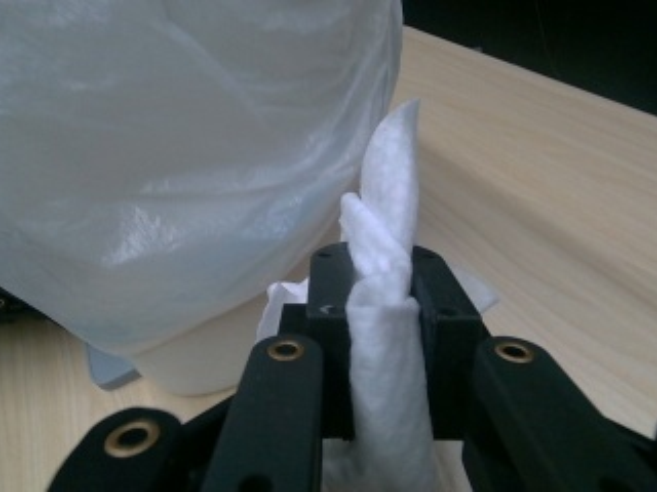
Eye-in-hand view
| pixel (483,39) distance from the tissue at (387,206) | 177.5cm. |
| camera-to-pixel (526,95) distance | 47.2cm. |
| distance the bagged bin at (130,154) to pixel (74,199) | 2.4cm. |
